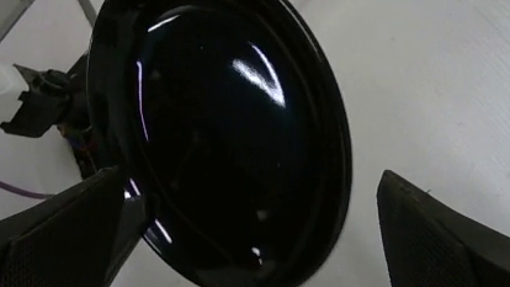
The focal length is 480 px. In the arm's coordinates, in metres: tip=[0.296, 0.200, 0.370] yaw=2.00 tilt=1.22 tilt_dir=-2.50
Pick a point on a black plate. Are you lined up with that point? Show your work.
Black plate: at (216, 102)
Where the gripper would land if lowered straight down: (302, 193)
Offset right in the picture ≈ -0.038 m
Offset up in the picture ≈ 0.040 m
Picture right, in the arm's axes = (cos(yaw), sin(yaw)) = (cos(2.00), sin(2.00)) = (-0.416, 0.909)
Picture up, in the arm's axes = (-sin(yaw), cos(yaw)) = (-0.909, -0.416)
Move = offset right * picture right + offset up * picture up = -0.038 * (-0.416, 0.909) + 0.040 * (-0.909, -0.416) = (-0.021, -0.051) m
Goal = tip + move = (0.296, 0.200) + (-0.021, -0.051) = (0.275, 0.149) m
Length of the move = sqrt((-0.021)^2 + (-0.051)^2) = 0.055 m
Lined up (within 0.02 m)? 0.055 >= 0.02, so no
